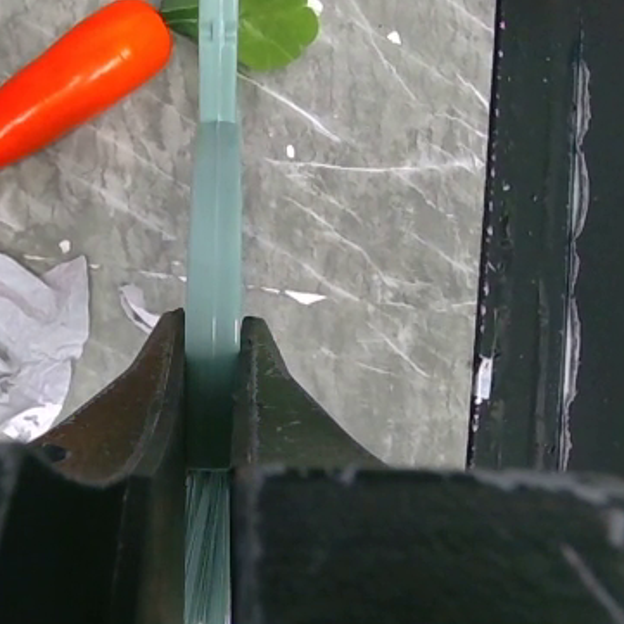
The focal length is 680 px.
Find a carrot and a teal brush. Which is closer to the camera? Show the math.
Carrot: at (37, 94), depth ~ 34.2 cm
Teal brush: at (213, 61), depth ~ 14.3 cm
Compare the depths: 14.3 < 34.2
Closer to the camera: teal brush
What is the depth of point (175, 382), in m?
0.104
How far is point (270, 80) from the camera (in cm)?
40.8
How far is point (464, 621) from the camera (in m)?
0.030
